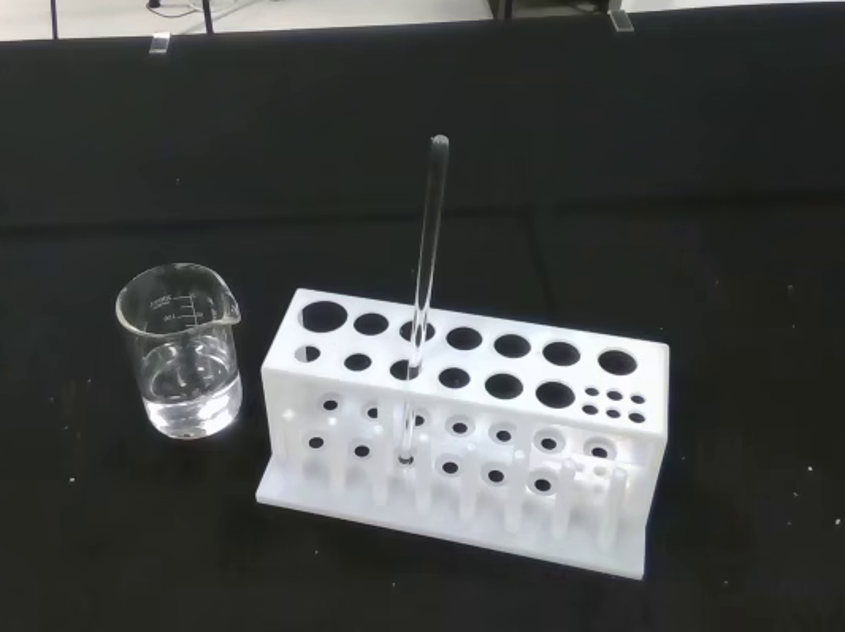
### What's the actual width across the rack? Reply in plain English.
0.132 meters

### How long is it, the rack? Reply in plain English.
Probably 0.227 meters.

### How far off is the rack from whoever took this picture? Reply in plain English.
0.543 meters, roughly.

